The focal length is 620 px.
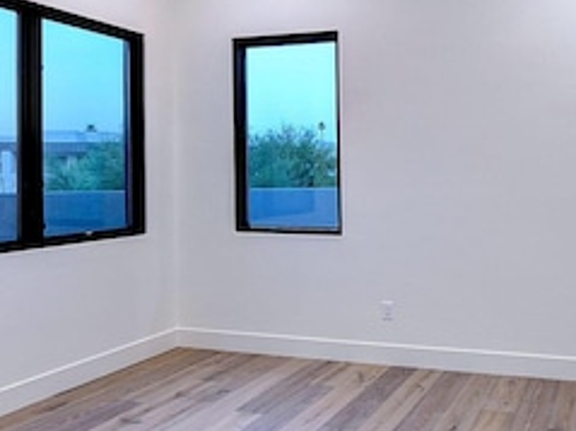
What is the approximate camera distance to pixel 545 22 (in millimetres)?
3548

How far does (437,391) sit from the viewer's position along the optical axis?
11.8ft

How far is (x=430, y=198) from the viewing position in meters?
3.96

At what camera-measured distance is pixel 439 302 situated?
3965 millimetres

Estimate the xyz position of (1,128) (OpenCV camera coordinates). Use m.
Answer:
(-1.51, -0.49, 3.87)

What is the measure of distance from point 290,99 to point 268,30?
1.67 feet

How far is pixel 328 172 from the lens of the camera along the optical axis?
437cm

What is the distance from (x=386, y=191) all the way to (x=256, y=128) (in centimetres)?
112

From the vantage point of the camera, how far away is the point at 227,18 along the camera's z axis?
463 cm

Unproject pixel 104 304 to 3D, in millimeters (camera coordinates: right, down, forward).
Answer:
(-1100, 561, 4379)

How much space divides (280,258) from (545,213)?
1883 mm

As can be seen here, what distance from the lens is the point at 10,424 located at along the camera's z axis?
3623 millimetres

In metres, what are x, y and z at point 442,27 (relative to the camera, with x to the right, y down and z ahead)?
(1.02, -1.22, 3.86)

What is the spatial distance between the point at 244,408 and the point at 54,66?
7.66 ft

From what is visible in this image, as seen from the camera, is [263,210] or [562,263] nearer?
[562,263]

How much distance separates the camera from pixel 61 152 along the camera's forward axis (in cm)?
417

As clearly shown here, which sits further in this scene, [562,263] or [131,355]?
[131,355]

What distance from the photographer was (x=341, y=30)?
422cm

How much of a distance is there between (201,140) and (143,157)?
0.43 meters

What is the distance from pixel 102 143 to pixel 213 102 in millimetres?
796

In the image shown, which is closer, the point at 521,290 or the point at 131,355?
the point at 521,290
